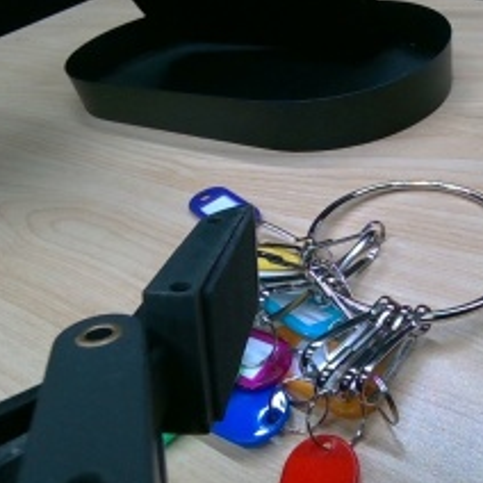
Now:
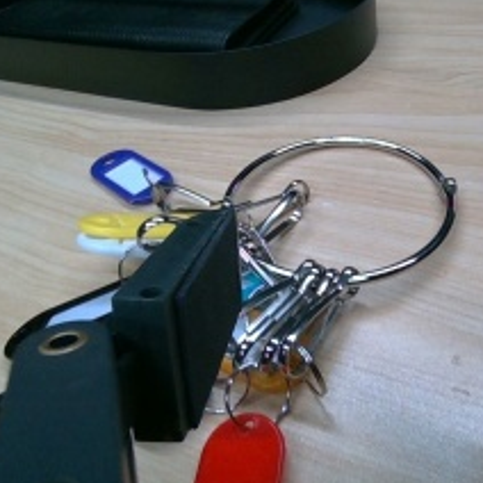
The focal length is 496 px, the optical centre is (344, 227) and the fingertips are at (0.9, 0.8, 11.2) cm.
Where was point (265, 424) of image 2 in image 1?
[341, 446]
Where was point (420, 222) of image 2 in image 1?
out of view
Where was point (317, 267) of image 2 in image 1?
[393, 304]
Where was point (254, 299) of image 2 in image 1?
[333, 331]
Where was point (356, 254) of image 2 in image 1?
[429, 292]
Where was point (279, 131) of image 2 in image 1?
[358, 173]
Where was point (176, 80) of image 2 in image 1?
[265, 124]
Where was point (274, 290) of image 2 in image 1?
[352, 323]
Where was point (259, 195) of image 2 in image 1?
[339, 234]
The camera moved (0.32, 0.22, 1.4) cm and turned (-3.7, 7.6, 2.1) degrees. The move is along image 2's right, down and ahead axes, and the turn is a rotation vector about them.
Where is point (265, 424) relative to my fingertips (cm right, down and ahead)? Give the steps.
Same point in image 1: (341, 446)
Lens distortion: small, but the parallax is too slight for a reliable depth
Depth ≈ 12.4 cm
Right of the camera = (x − centre x) × depth / focal length = (265 − 344) × 12.4 / 496 = -2.0 cm
Down from the camera = (y − centre y) × depth / focal length = (424 − 227) × 12.4 / 496 = 4.9 cm
From the fingertips = (right, down, depth) − fingertips = (-2.0, 4.9, 12.4) − (0.9, 0.8, 11.2) = (-2.9, 4.1, 1.2) cm
Between the fingers? no
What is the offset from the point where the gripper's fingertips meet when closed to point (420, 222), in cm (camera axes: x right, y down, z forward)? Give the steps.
Same point in image 1: out of view, so can't triangulate
Depth ≈ 17.8 cm
Right of the camera = (x − centre x) × depth / focal length = (420 − 344) × 17.8 / 496 = 2.7 cm
Down from the camera = (y − centre y) × depth / focal length = (222 − 227) × 17.8 / 496 = -0.2 cm
From the fingertips = (right, down, depth) − fingertips = (2.7, -0.2, 17.8) − (0.9, 0.8, 11.2) = (1.8, -1.0, 6.6) cm
Between the fingers? no
